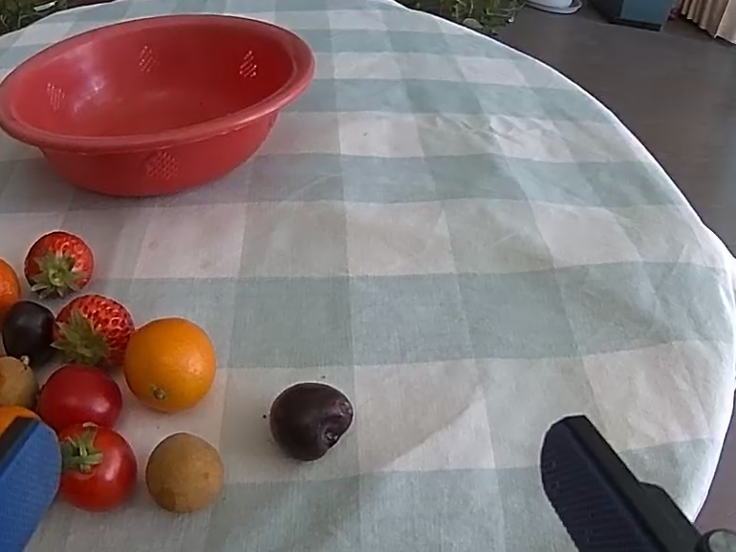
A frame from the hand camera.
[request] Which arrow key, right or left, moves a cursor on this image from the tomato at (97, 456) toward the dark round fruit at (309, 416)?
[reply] Right
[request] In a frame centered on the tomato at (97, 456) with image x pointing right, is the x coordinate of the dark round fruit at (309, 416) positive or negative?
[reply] Positive
